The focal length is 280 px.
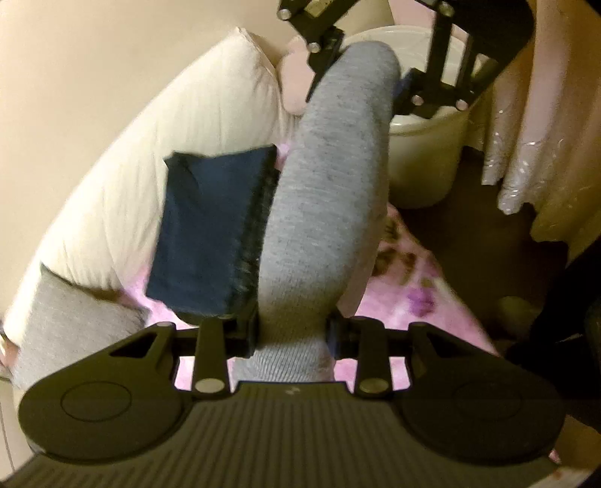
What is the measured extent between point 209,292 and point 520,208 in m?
0.983

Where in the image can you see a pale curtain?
(533, 124)

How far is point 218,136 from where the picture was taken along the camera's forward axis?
1.901ft

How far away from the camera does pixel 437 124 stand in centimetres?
54.6

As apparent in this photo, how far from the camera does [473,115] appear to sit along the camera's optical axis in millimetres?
664

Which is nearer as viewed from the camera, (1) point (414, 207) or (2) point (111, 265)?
(2) point (111, 265)

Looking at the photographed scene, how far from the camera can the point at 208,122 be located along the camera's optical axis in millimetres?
562

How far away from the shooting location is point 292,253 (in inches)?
4.61

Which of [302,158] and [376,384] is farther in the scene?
[302,158]

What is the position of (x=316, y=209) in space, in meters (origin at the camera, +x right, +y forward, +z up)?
(0.009, 0.117, 0.014)

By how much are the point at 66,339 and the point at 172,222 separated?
488 mm

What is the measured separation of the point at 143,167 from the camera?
22.18 inches

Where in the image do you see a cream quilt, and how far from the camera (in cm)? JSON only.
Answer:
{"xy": [124, 187], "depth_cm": 56.8}

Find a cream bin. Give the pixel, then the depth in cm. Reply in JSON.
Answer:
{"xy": [424, 158], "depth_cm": 68.6}

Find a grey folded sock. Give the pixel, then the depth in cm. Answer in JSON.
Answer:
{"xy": [322, 195], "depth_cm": 11.7}

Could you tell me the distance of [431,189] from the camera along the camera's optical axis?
0.840 m

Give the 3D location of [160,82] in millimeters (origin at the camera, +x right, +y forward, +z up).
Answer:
(-348, 569, 414)

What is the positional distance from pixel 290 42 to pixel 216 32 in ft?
0.746

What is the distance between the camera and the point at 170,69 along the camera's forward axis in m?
0.560

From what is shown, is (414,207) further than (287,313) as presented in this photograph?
Yes

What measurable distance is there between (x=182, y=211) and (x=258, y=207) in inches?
6.43
